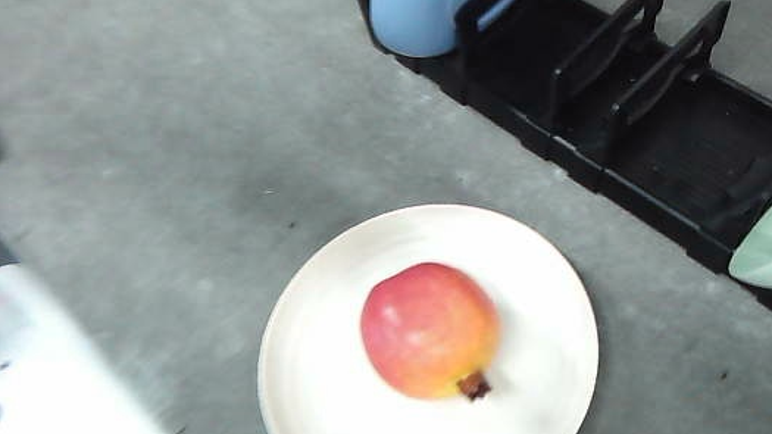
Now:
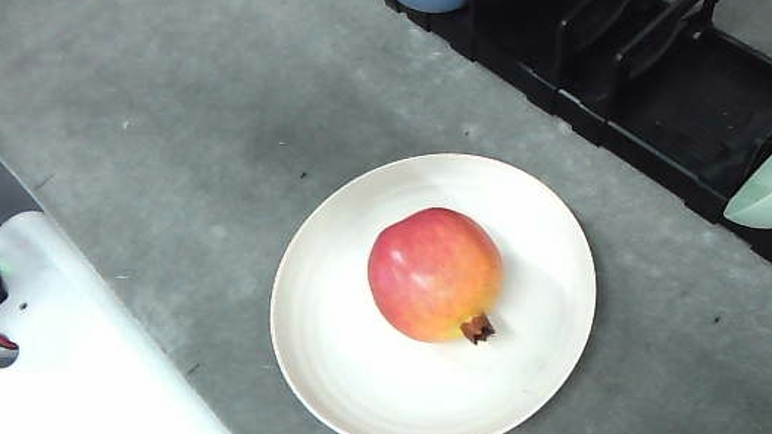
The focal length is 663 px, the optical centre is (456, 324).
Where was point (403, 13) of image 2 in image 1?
[391, 55]
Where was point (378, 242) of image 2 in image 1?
[370, 297]
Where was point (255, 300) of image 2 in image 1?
[243, 358]
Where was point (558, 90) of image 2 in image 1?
[553, 137]
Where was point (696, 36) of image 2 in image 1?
[694, 78]
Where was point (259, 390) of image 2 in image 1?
out of view
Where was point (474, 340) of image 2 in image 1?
[470, 398]
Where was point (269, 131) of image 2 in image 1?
[257, 179]
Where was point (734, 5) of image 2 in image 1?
[732, 42]
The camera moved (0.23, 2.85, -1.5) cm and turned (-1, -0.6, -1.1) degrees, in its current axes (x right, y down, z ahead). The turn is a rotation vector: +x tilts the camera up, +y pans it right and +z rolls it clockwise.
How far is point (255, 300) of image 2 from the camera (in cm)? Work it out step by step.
Match in image 1: (243, 358)
Lens distortion: small
With the camera's turn undone = (243, 358) rotated by (1, 0.6, 1.1) degrees = (250, 342)
Parallax in y = 342 - 300 = 42 px
Pixels from centre = 342 - 324 = 18 px
Depth = (focal length × move down - pixels from centre × move ahead) / parallax = (663 × 2.85 - 18 × (-1.5)) / 42 = (1889.55 - (-27)) / 42 = 1916.55 / 42 = 45.6 cm
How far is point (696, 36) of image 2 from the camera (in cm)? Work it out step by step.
Match in image 1: (694, 78)
Lens distortion: small
With the camera's turn undone = (694, 78) rotated by (1, 0.6, 1.1) degrees = (708, 69)
Parallax in y = 69 - 36 = 33 px
Pixels from centre = 69 - 324 = -255 px
Depth = (focal length × move down - pixels from centre × move ahead) / parallax = (663 × 2.85 - (-255) × (-1.5)) / 33 = (1889.55 - 382.5) / 33 = 1507.05 / 33 = 45.7 cm
